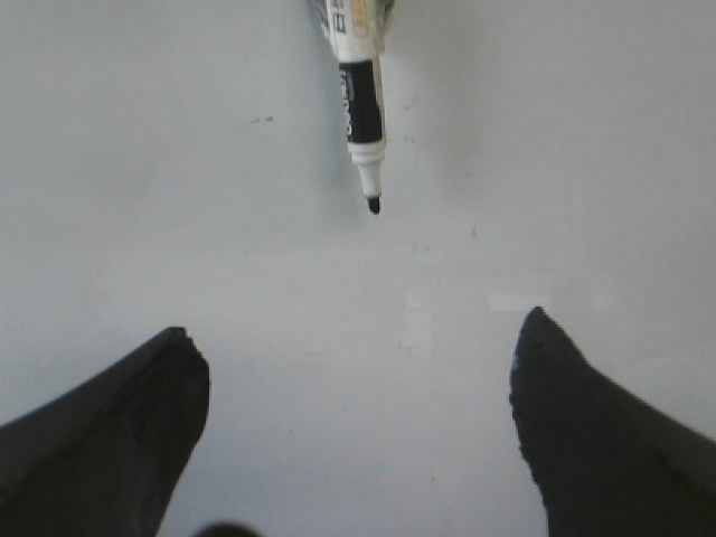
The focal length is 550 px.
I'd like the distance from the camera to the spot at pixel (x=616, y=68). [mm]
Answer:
Roughly 224 mm
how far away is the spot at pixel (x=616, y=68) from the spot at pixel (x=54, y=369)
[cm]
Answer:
Roughly 30.5 cm
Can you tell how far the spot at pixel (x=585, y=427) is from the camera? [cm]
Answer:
Roughly 8.4 cm
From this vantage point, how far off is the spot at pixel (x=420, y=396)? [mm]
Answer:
Roughly 303 mm
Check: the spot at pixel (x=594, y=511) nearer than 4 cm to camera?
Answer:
No
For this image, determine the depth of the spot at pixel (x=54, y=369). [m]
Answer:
Roughly 0.291 m
